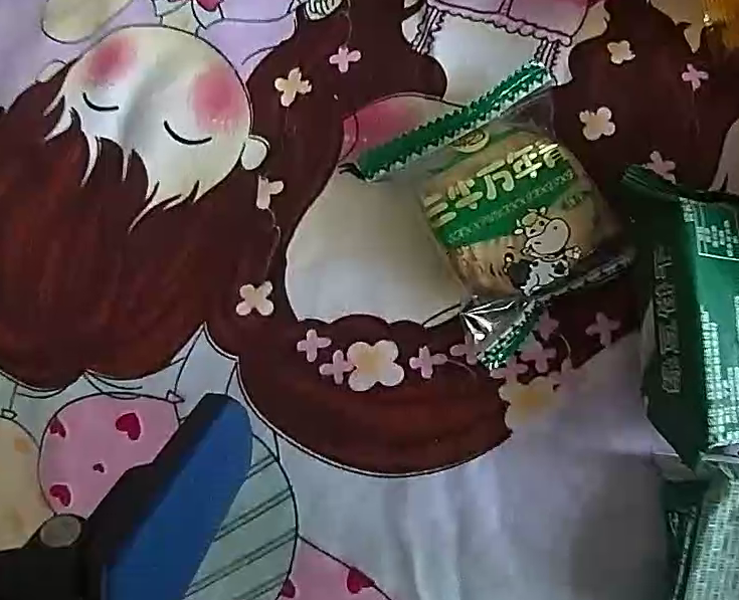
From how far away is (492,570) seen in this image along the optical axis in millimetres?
168

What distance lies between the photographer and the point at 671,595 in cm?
14.4

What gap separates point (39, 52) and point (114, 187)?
84mm

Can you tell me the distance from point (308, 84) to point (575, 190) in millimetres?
103

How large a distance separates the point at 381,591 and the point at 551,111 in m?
0.16

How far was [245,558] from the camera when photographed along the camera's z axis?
0.18 m

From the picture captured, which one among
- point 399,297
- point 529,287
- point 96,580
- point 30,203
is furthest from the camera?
point 30,203

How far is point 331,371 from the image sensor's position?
0.19m

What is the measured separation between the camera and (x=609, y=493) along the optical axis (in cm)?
16.6

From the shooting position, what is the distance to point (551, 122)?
0.595 feet

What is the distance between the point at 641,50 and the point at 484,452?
0.15 meters

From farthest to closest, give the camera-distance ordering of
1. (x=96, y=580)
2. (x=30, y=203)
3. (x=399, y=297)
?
(x=30, y=203) → (x=399, y=297) → (x=96, y=580)

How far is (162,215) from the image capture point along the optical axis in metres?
0.21

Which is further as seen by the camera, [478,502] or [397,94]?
[397,94]

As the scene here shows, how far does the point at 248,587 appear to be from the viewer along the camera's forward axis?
179 millimetres

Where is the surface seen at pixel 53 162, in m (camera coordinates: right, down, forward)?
(-0.127, -0.049, 0.218)

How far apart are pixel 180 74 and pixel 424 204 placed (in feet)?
0.38

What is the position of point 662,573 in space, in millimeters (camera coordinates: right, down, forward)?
(82, 85, 157)

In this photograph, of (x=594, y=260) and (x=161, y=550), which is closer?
(x=161, y=550)

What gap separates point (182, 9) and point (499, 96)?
0.13m

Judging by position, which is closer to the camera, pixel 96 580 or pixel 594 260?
pixel 96 580

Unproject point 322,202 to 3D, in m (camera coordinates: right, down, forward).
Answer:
(-0.016, -0.032, 0.202)

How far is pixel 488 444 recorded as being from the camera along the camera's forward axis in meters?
0.18
